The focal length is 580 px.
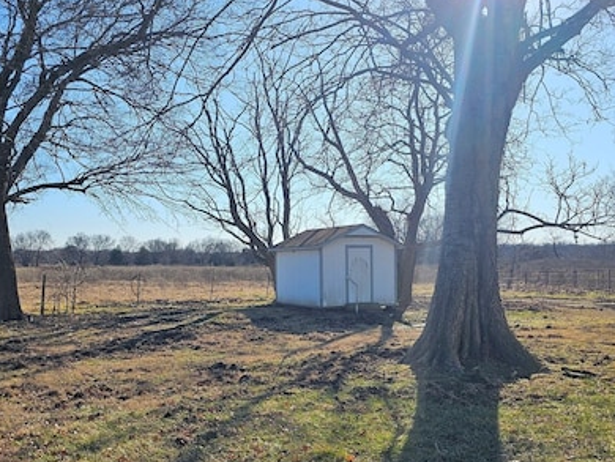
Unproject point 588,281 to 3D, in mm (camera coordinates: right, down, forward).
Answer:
(18868, 3432, 38810)

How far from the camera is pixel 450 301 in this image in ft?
26.7

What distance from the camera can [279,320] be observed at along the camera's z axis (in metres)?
17.0

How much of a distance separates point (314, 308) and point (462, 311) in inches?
485

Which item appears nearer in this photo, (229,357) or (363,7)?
(363,7)

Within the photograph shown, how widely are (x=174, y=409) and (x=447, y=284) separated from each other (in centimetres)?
413

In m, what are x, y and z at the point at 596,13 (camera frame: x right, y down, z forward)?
(4.05, -3.02, 8.34)

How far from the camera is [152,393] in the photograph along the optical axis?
7031 mm

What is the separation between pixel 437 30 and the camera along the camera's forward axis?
9079mm

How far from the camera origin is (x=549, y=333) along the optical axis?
12.6m

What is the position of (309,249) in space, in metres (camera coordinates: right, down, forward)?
(0.09, 0.70, 20.69)

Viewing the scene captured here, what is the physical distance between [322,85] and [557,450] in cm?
608

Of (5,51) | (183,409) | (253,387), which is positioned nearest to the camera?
(183,409)

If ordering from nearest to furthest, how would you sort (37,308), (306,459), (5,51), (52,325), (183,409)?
(306,459) → (183,409) → (5,51) → (52,325) → (37,308)

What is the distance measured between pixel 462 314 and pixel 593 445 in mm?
3571

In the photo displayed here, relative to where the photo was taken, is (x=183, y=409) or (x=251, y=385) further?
(x=251, y=385)

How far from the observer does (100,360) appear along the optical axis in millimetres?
9873

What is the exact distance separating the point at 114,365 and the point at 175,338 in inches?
140

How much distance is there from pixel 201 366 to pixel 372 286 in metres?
12.0

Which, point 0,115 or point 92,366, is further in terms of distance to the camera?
point 0,115

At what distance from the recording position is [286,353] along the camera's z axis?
34.0 feet

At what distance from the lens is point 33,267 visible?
56.1 meters

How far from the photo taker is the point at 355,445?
482cm
